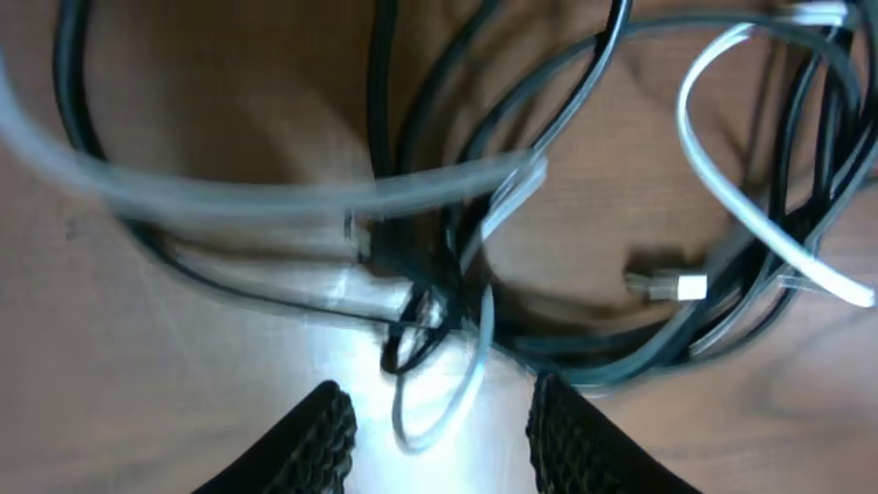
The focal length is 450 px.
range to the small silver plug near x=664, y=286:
16.3 centimeters
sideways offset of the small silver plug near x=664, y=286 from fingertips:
right: 8.2 centimeters
